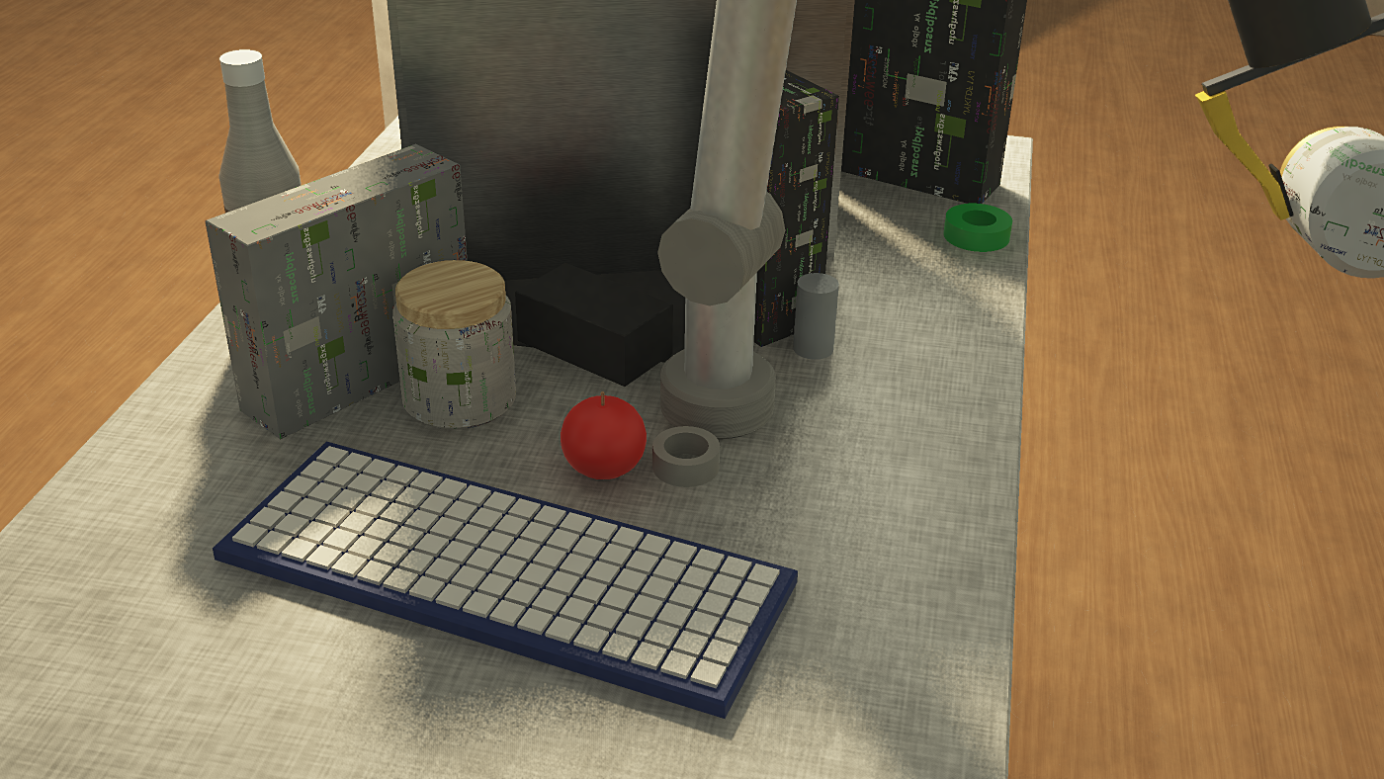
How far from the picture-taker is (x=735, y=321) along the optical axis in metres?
1.051

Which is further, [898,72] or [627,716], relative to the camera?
[898,72]

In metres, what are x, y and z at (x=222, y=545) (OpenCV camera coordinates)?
(-0.305, 0.101, 0.956)

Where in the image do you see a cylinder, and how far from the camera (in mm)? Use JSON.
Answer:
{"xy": [816, 315], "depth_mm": 1160}

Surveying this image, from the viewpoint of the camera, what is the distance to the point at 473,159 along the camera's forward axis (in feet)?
3.983

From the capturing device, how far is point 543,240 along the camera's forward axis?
1.266 metres

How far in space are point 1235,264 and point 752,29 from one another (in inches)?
82.52

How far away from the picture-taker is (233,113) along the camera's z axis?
3.589 feet

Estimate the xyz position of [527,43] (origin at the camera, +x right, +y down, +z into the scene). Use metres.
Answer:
(-0.131, -0.275, 1.168)

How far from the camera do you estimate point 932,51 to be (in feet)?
4.478

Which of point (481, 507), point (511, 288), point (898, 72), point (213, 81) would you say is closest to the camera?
point (481, 507)

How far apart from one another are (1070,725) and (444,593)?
3.607ft

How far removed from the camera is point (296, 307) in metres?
1.040

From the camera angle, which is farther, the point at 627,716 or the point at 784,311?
the point at 784,311

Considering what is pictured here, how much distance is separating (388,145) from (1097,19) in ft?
9.372

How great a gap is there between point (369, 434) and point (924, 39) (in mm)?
642

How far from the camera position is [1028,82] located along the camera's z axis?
351.6 centimetres

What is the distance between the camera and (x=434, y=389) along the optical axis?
1067 millimetres
